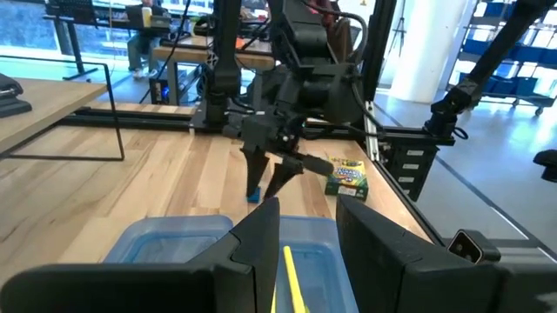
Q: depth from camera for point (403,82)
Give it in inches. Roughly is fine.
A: About 171 inches.
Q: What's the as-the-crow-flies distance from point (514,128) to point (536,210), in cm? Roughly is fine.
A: About 257 centimetres.
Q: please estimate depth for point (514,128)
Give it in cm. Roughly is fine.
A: About 410 centimetres.
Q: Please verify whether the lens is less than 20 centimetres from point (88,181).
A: No.
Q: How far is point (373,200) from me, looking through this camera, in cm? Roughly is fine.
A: About 51 centimetres.
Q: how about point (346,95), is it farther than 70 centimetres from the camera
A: No.
